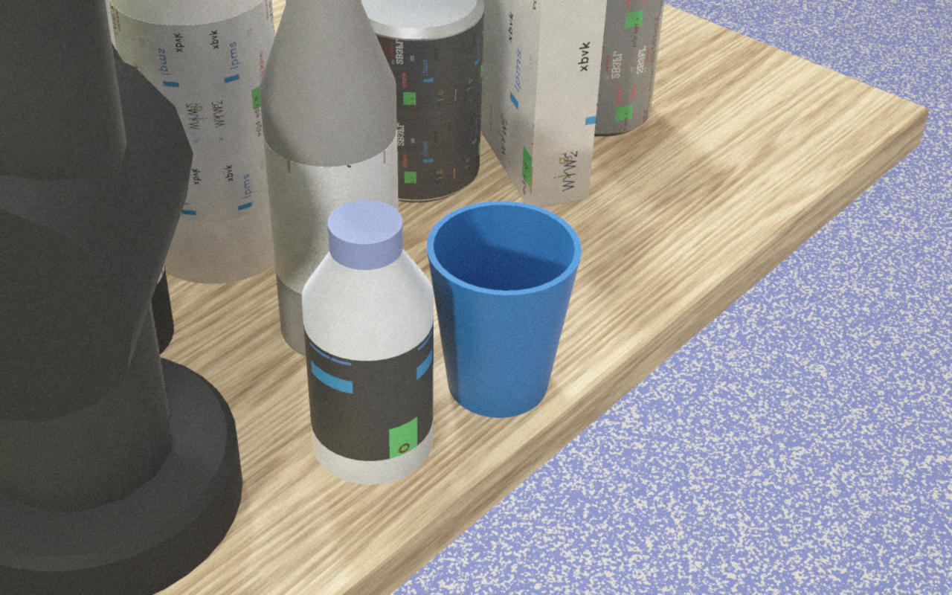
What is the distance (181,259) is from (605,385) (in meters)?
0.228

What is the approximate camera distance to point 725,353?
2065 mm

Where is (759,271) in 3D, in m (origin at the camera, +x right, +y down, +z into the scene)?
(0.159, -0.015, 0.758)

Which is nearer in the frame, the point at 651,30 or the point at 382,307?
the point at 382,307

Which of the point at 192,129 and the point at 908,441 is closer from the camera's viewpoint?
the point at 192,129

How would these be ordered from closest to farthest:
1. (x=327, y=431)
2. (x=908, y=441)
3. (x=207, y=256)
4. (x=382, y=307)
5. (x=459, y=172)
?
(x=382, y=307)
(x=327, y=431)
(x=207, y=256)
(x=459, y=172)
(x=908, y=441)

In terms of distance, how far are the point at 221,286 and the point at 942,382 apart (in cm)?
156.6

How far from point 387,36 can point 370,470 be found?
0.234 metres

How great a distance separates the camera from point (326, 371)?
1.852 feet

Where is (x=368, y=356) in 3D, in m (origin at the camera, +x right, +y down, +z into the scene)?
(-0.044, 0.024, 0.552)

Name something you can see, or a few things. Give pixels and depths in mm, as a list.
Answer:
- bottle [369, 349]: 550 mm

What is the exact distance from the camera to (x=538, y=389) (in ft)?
2.073

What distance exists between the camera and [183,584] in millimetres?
555

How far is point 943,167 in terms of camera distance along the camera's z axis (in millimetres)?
2474

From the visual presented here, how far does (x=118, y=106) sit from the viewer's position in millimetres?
469

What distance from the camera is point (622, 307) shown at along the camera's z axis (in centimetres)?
69.9

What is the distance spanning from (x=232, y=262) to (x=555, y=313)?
0.633 feet

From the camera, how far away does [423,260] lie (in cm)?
72.6
